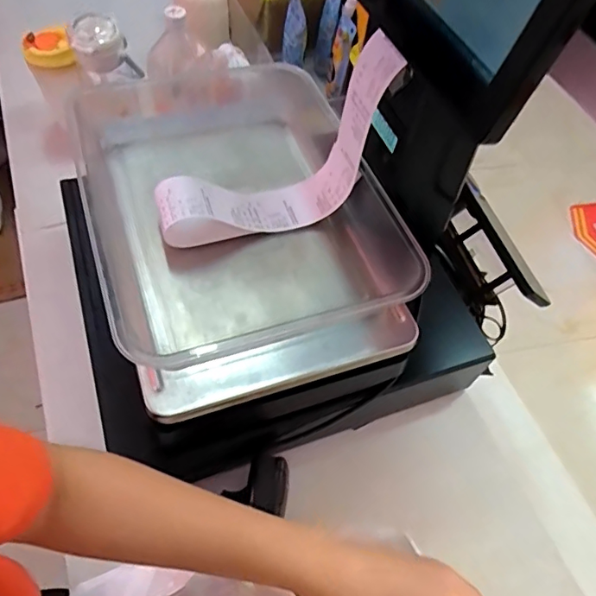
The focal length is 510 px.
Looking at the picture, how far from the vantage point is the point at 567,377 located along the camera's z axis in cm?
143.3

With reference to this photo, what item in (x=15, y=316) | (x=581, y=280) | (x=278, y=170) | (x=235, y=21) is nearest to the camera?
(x=278, y=170)

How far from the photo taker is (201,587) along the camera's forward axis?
17.13 inches

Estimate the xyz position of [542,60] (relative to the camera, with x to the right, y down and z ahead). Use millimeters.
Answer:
(120, -116, 251)

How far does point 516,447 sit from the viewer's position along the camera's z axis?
0.780 m

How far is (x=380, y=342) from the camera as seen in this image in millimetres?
472

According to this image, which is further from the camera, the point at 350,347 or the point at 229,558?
the point at 350,347

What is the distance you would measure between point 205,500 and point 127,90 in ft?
1.845

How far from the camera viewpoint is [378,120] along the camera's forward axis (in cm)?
49.4

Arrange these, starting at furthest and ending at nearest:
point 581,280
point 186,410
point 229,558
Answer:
point 581,280 → point 186,410 → point 229,558

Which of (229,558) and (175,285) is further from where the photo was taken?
(175,285)

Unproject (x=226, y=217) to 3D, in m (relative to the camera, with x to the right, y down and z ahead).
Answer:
(-0.070, -0.079, 0.501)

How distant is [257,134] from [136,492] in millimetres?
423

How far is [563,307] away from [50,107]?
4.782 feet

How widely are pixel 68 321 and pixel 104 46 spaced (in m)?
0.354

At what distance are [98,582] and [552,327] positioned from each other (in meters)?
1.395

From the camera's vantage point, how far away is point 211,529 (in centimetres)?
33.2

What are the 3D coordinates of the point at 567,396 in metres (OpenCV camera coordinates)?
(0.739, 0.271, 1.405)

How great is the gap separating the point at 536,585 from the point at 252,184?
525 mm

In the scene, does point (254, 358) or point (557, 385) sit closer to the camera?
point (254, 358)

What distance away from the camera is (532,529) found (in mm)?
567

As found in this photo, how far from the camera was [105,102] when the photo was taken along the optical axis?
680 millimetres

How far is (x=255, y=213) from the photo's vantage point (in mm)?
531
